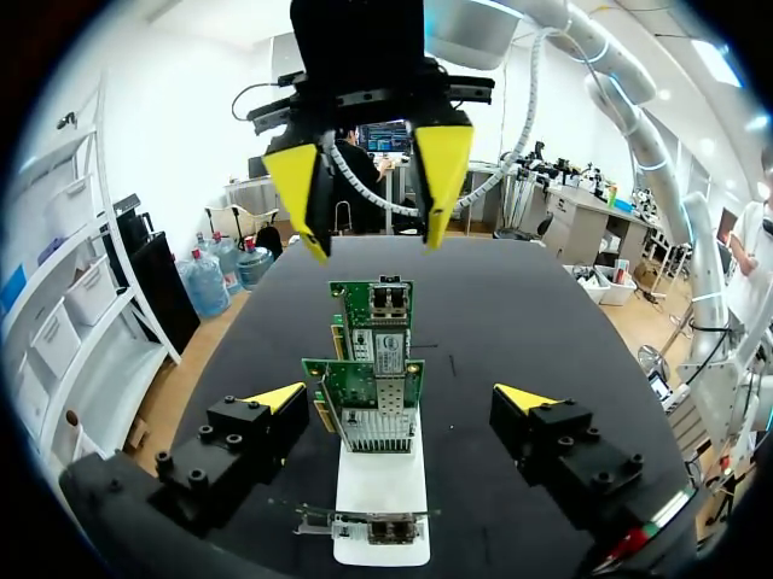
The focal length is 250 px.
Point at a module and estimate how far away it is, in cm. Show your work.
Position in the image: (368, 392)
Endpoints: (303, 364), (423, 364)
Apparent size = 423 - 303 = 120 px
True size ≈ 6.6 cm
Depth = focal length · true size / apparent size = 250 · 6.6 / 120 = 13.8 cm
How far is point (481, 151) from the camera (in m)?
2.445
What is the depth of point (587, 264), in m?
1.705
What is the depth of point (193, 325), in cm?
131.9
